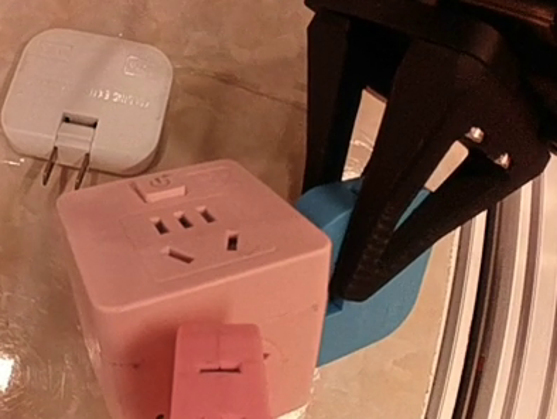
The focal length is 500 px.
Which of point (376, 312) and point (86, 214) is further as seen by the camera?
point (376, 312)

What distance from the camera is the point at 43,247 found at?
7.02 inches

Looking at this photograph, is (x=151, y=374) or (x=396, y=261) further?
(x=396, y=261)

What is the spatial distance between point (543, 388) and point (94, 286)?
9.69 inches

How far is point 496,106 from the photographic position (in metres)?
0.113

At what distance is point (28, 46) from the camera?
0.596 feet

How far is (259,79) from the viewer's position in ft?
0.751

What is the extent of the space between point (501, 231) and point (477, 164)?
132 mm

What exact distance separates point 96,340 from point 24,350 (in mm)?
90

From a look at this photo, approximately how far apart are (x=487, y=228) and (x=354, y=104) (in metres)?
0.147

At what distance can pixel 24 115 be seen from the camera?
0.570 feet

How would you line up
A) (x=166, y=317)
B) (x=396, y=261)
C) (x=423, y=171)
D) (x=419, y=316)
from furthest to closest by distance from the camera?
1. (x=419, y=316)
2. (x=396, y=261)
3. (x=423, y=171)
4. (x=166, y=317)

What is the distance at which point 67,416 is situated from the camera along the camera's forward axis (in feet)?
0.540

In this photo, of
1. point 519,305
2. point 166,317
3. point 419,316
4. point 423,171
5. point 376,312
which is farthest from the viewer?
point 519,305

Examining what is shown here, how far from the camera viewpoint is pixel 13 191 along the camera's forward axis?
18.0 cm

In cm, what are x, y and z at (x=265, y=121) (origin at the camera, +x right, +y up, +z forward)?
(-0.6, 4.0, 22.4)

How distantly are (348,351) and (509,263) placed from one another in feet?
0.432

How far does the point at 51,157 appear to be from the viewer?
0.572 feet

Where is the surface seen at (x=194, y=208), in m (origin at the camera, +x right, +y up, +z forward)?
(-0.022, 0.000, 0.128)

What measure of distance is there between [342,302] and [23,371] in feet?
0.394

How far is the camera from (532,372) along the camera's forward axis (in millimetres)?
239

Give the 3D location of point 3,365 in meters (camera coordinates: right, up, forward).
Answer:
(-0.103, -0.059, 0.162)

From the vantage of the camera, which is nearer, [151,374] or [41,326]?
[151,374]
